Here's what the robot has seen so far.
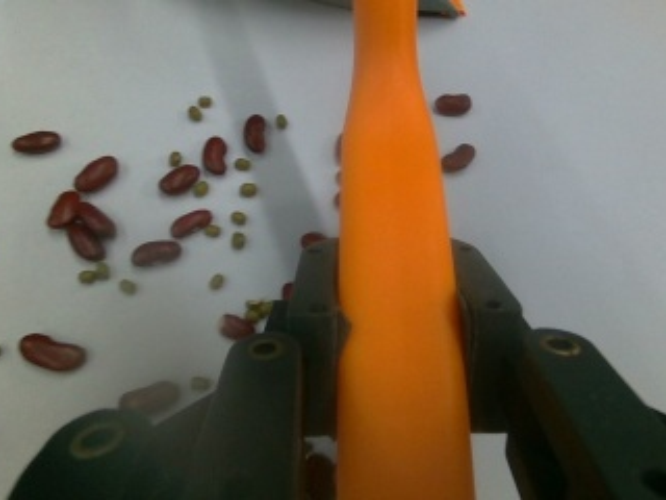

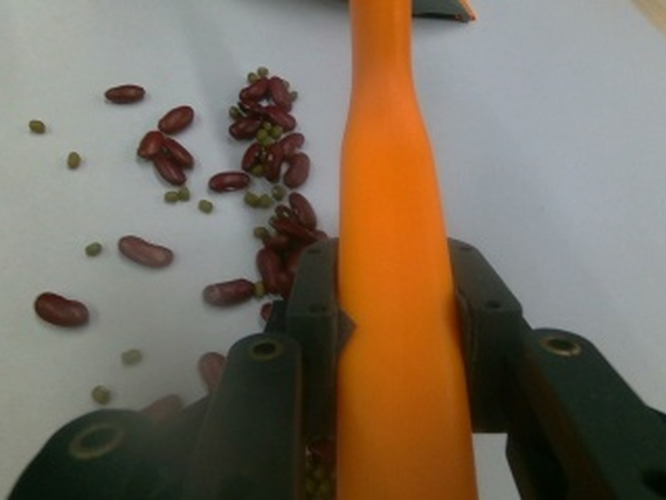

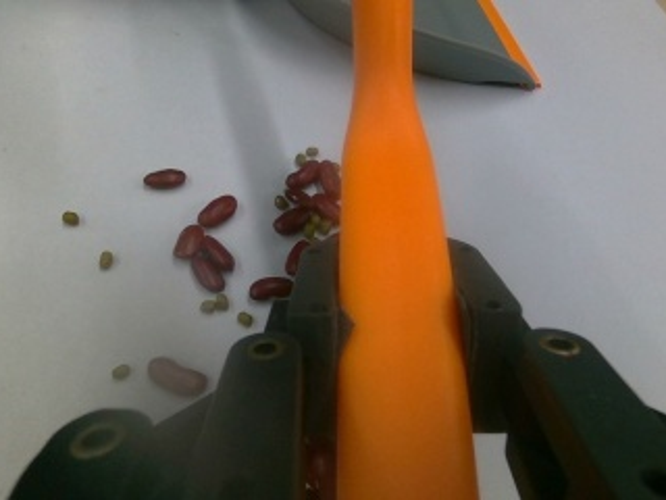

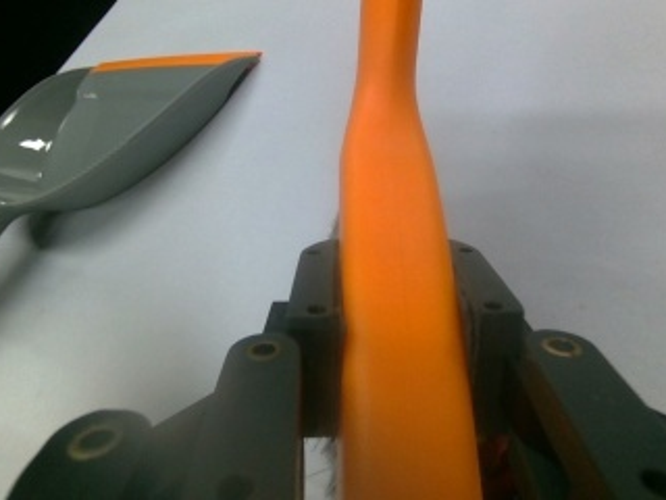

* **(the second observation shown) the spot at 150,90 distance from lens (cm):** 18.7
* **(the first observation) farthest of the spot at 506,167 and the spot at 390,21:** spot at 506,167
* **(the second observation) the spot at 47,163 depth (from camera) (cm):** 16.1
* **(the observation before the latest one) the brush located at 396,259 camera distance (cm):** 8.1
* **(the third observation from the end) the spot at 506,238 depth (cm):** 18.1
